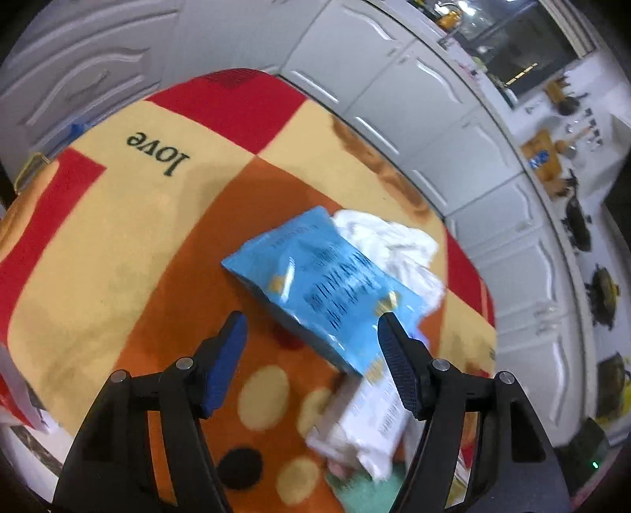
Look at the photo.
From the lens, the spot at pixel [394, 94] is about 99.2 cm away.
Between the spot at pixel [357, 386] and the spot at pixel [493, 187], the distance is 152.3 cm.
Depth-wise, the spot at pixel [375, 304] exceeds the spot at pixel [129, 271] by 4.1 cm.
